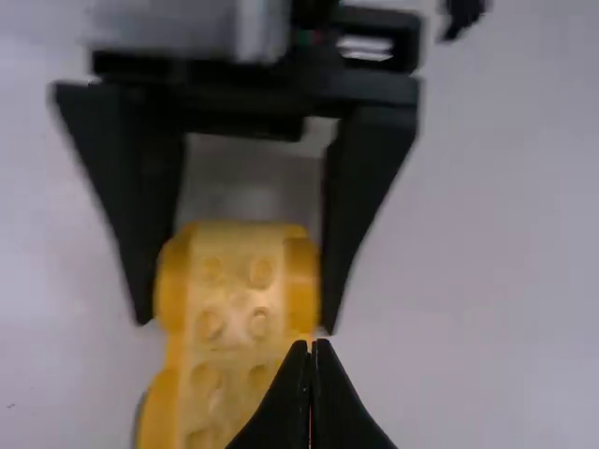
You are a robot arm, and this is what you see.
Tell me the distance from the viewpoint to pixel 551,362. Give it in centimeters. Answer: about 15.9 cm
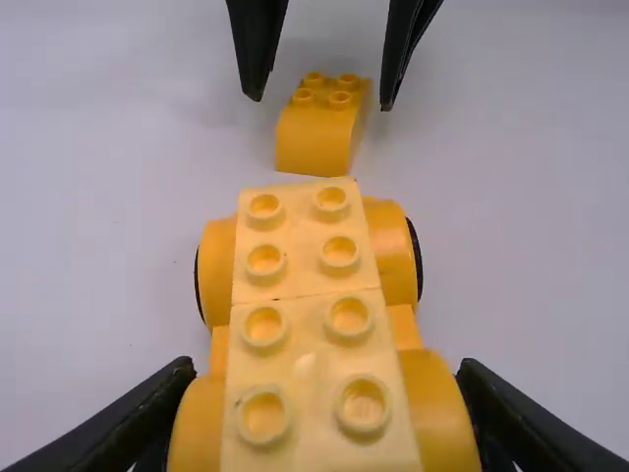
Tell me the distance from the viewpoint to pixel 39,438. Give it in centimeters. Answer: about 10.2 cm
